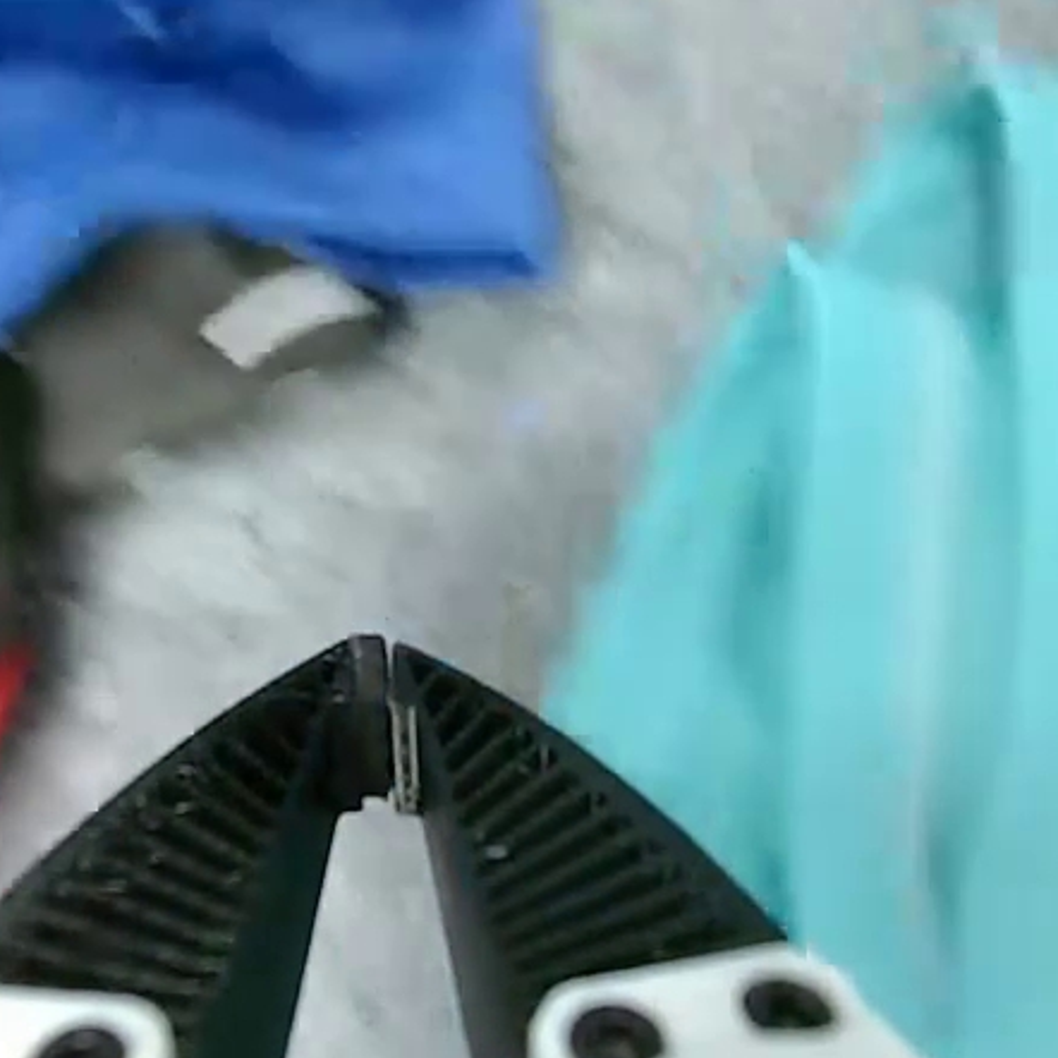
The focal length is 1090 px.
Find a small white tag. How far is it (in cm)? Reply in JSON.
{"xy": [300, 300], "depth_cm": 13.8}
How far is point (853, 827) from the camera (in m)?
0.141
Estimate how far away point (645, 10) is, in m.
0.137
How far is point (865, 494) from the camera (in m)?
0.138
